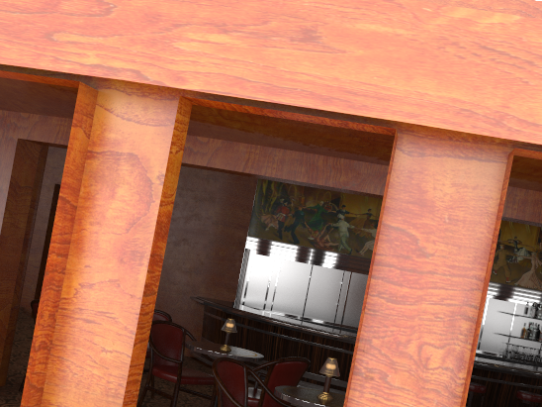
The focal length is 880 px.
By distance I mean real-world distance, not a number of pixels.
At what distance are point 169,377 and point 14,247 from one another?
1.60m

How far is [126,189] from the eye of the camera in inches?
142

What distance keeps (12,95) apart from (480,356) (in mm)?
10885

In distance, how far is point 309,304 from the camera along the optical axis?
15.4m

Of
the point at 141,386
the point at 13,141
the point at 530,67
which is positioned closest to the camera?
the point at 530,67

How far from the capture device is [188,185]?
15.0 meters

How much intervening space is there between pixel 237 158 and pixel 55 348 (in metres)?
2.74

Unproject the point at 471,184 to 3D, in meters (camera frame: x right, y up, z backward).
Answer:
(0.76, 0.07, -3.33)

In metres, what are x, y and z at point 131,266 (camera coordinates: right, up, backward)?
(-0.57, -0.26, -3.56)

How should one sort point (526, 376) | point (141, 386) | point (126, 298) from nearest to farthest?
1. point (126, 298)
2. point (141, 386)
3. point (526, 376)

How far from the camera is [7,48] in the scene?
140 inches

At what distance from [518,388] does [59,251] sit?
33.1 ft

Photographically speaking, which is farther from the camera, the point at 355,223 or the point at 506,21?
the point at 355,223

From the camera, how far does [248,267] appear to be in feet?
50.6

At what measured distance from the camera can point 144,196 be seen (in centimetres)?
357

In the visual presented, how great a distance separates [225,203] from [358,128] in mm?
11757

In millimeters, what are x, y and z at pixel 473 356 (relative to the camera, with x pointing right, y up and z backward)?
(735, -557, -3157)

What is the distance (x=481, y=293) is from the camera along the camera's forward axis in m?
3.28

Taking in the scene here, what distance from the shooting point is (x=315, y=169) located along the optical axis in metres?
5.95

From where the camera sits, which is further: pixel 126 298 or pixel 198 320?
pixel 198 320

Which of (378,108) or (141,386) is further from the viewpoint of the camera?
(141,386)

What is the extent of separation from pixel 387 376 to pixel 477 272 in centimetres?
52

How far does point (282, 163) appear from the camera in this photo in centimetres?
601
